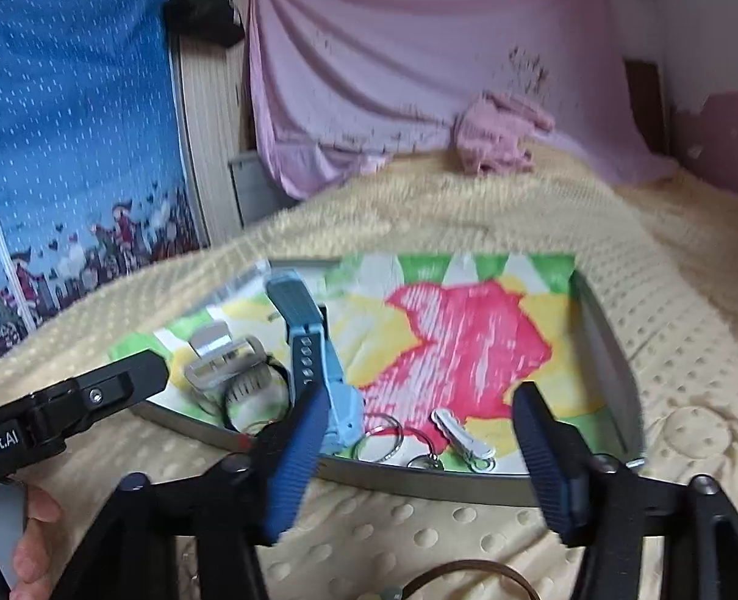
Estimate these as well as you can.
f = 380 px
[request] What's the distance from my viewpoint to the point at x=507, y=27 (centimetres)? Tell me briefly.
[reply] The depth of the point at x=507, y=27 is 124.1 centimetres.
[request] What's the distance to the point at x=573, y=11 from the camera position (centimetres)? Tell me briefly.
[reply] From where the picture was taken, the point at x=573, y=11 is about 111.0 centimetres away.
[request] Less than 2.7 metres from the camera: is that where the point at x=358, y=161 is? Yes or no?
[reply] Yes.
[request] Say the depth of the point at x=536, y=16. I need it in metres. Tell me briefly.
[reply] The distance between the lens and the point at x=536, y=16 is 1.180 metres.
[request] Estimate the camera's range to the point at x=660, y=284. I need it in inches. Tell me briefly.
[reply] From where the picture was taken, the point at x=660, y=284 is about 12.4 inches away.
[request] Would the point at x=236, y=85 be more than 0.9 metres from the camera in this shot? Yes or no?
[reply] Yes.
